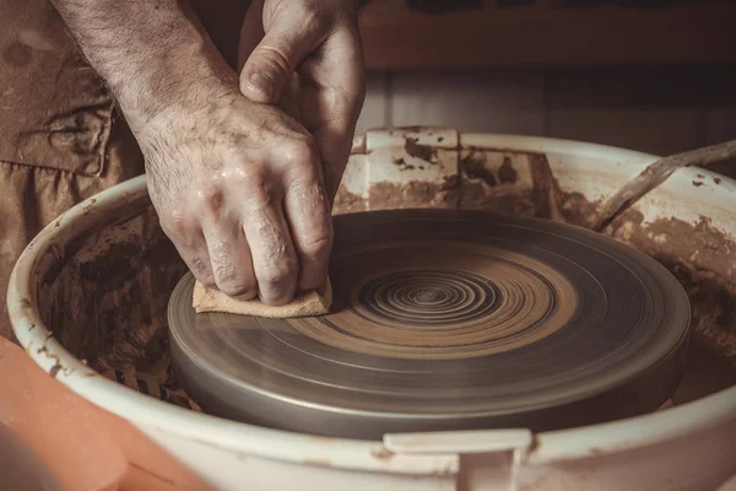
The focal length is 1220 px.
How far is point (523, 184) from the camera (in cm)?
97.2
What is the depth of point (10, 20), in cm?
80.1
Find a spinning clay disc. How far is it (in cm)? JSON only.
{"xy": [449, 332], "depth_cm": 70.5}
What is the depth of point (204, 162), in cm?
66.0
